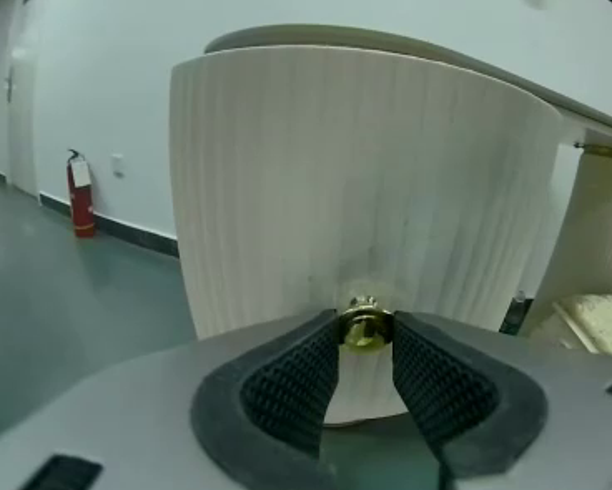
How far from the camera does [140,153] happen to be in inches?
42.54

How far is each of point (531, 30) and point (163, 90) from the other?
145.4 centimetres

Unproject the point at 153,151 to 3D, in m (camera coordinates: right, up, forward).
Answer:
(-0.710, 0.390, 1.050)

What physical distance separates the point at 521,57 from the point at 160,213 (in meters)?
1.633

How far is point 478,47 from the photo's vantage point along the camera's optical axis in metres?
0.515

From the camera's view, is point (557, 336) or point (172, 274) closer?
point (557, 336)

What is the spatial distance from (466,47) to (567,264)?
29.10 inches

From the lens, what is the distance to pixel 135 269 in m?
1.176

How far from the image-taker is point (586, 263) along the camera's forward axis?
400 millimetres

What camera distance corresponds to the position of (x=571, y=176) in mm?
581

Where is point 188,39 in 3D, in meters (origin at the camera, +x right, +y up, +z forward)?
(-0.521, 0.788, 0.789)

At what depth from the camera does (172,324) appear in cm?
94.8

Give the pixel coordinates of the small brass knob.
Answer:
(363, 328)

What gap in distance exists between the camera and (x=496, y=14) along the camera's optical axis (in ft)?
1.444

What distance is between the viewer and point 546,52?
0.432 m

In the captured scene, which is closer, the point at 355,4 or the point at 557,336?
the point at 557,336

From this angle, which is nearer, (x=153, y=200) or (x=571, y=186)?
(x=571, y=186)

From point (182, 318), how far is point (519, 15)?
5.433 feet
